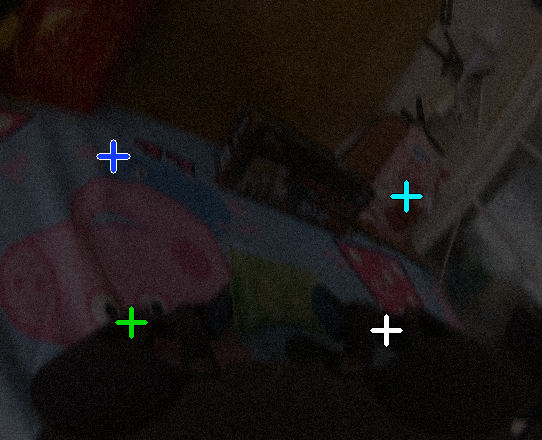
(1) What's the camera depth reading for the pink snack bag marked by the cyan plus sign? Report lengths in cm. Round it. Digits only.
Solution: 46
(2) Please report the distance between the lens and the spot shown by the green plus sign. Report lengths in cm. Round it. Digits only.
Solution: 8
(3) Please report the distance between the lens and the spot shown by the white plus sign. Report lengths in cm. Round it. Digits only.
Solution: 9
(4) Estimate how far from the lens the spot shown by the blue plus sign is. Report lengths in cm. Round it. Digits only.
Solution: 19
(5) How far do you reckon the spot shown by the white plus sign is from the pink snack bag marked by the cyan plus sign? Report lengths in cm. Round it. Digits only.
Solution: 44
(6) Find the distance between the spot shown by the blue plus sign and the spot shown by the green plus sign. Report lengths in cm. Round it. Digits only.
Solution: 17
